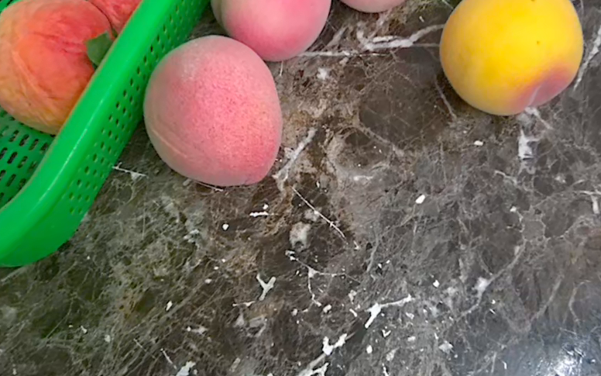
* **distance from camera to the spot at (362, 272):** 30.3 centimeters
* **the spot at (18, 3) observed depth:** 28.1 centimeters
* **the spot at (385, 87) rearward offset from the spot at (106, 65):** 11.5 centimeters
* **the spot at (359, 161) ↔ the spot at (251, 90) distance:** 9.1 centimeters
